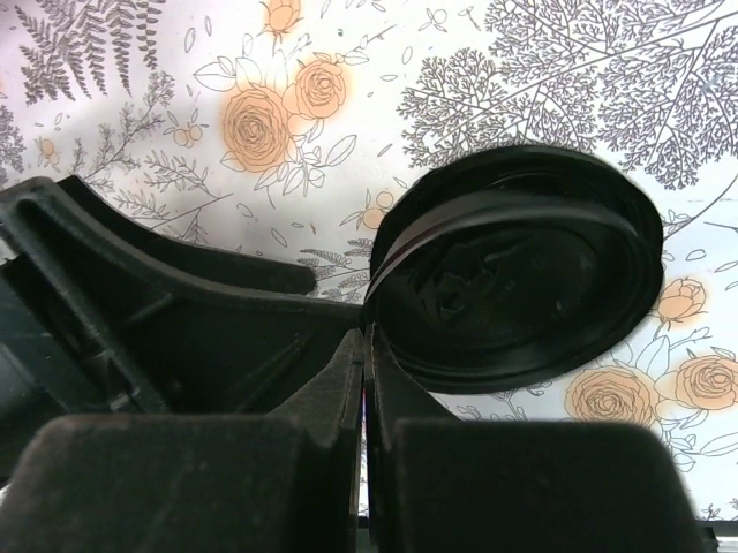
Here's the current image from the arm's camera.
### Estimate the distance from the camera to pixel (119,68).
[A] 21.2 in [B] 14.5 in [C] 9.9 in
[C]

### Depth estimate for pixel (268,125), please.
[A] 5.2 in [B] 9.1 in
[B]

### Depth to pixel (459,118), please.
[A] 12.6 in [B] 20.2 in [C] 7.8 in
[C]

### Which is nearer in depth, pixel (113,111) or pixel (604,156)?
[A] pixel (604,156) [B] pixel (113,111)
[A]

### How far from the camera would you say pixel (371,43) is?
[A] 14.0 in [B] 24.7 in [C] 8.0 in
[C]

### Tell me the distance between the camera and pixel (479,17).
[A] 11.1 in [B] 16.7 in [C] 7.3 in
[C]

### Now find how far pixel (113,111) is from pixel (604,156).
[A] 21.0 in [B] 2.4 in [C] 5.0 in [D] 10.2 in
[D]

